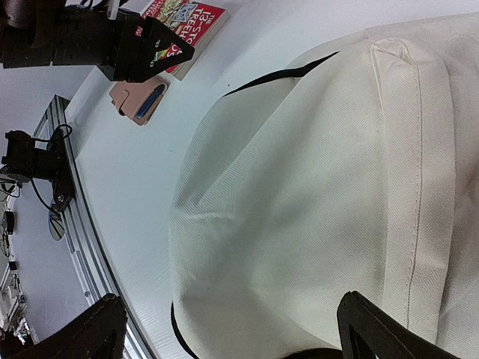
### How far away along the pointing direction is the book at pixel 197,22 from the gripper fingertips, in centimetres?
About 36 centimetres.

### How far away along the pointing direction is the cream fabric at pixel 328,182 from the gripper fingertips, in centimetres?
About 8 centimetres.

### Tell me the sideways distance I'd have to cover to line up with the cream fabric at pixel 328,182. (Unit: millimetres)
Right: 57 millimetres.

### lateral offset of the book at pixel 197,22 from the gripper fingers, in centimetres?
Left: 6 centimetres.

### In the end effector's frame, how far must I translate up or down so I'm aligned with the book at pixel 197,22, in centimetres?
Up: 15 centimetres.

